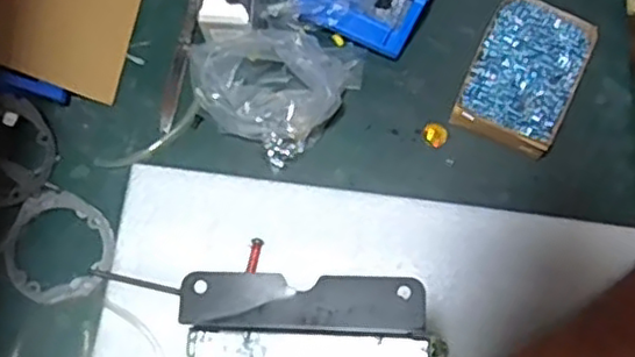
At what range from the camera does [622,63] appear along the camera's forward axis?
29.16 inches

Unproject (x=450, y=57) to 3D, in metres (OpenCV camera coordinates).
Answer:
(0.137, -0.124, 0.752)

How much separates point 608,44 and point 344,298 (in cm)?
48.0

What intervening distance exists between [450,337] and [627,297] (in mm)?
337

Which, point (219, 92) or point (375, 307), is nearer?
point (375, 307)

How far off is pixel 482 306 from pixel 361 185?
0.160 m

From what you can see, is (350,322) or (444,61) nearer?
(350,322)

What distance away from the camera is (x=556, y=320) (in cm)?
67.1

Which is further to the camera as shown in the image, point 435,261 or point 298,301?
point 435,261

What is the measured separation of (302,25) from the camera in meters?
0.689

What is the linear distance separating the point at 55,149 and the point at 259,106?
205 millimetres

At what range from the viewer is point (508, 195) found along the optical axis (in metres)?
0.717

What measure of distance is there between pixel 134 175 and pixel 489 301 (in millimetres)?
362

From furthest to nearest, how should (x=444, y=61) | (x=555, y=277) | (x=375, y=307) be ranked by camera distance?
1. (x=444, y=61)
2. (x=555, y=277)
3. (x=375, y=307)

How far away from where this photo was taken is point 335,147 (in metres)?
0.730

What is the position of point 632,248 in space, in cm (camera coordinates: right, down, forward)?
(29.0, 6.4, 67.6)

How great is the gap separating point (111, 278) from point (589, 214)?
1.523 feet

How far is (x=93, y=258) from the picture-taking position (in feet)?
2.346

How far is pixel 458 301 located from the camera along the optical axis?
68.6 centimetres

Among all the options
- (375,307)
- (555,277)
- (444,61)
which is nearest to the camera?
(375,307)

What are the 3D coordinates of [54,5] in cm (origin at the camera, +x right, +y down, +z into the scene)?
(-25.6, -16.9, 71.9)

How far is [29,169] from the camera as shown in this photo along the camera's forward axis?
0.722m

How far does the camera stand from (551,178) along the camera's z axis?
0.720m
